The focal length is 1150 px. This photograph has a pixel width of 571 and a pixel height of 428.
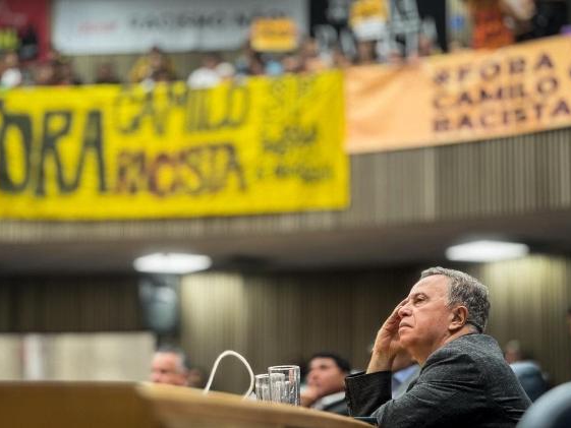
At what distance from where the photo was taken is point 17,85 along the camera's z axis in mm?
11692

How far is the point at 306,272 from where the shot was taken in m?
14.0

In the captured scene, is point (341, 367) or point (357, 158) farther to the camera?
point (357, 158)

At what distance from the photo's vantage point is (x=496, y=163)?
9.86m

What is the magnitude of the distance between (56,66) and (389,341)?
925 cm

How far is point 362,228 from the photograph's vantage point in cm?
1063

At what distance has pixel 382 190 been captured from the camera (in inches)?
410

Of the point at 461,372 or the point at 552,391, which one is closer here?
the point at 552,391

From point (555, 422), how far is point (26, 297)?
13.4 metres

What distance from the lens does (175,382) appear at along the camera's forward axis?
7.26 meters

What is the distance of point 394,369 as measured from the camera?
639cm

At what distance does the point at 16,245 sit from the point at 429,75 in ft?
15.4

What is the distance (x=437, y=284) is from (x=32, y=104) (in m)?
8.56

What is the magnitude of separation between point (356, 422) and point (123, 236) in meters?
8.95

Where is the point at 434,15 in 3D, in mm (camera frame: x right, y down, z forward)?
(1521, -2031, 11812)

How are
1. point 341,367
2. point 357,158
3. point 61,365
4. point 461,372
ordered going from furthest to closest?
point 61,365 → point 357,158 → point 341,367 → point 461,372

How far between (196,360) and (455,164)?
17.2 ft

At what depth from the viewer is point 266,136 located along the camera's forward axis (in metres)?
10.9

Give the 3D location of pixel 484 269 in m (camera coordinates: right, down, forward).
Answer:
(2.21, 0.62, 12.82)

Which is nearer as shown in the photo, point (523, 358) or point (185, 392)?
point (185, 392)

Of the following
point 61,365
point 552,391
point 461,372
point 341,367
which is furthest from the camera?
point 61,365

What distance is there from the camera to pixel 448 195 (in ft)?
33.2

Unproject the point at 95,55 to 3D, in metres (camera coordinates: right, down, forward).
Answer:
(-2.32, -1.93, 13.97)
